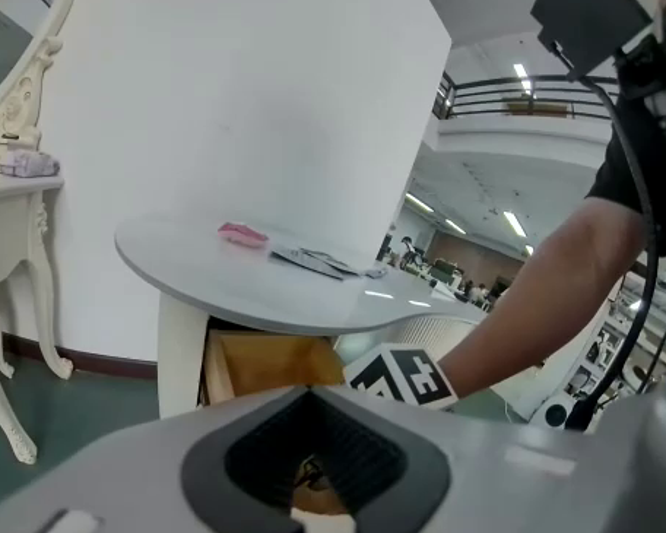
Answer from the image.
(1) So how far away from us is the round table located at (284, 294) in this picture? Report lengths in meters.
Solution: 0.251 meters
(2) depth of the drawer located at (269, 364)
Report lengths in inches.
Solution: 15.6 inches
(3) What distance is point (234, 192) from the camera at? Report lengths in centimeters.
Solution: 65.6 centimeters
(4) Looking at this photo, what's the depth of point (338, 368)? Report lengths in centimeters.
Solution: 37.2 centimeters
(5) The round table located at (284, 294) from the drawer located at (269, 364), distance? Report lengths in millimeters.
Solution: 226 millimeters
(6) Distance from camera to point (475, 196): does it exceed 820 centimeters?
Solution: no
